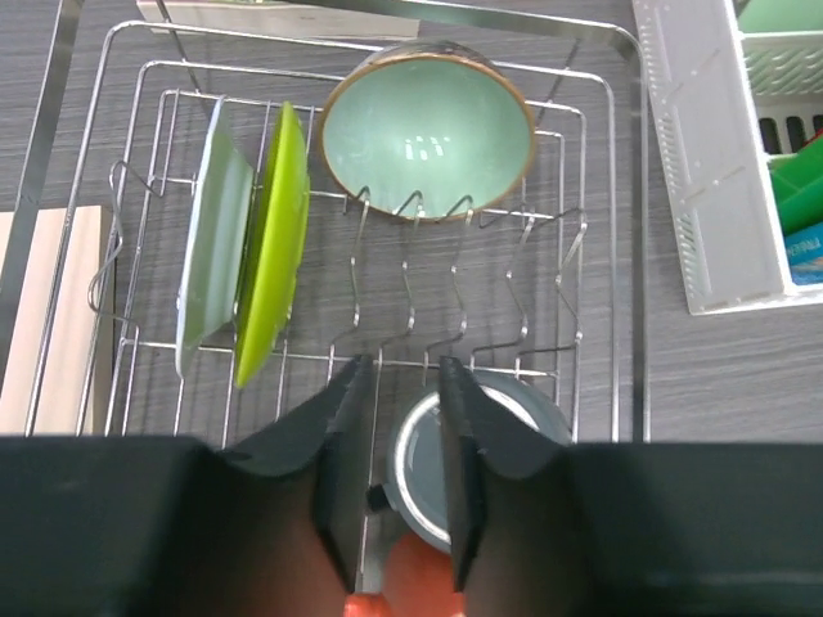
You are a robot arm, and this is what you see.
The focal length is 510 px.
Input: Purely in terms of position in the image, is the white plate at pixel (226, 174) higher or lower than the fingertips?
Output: higher
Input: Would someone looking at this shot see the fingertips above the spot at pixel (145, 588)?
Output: yes
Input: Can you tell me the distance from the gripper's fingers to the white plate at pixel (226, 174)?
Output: 13.8 cm
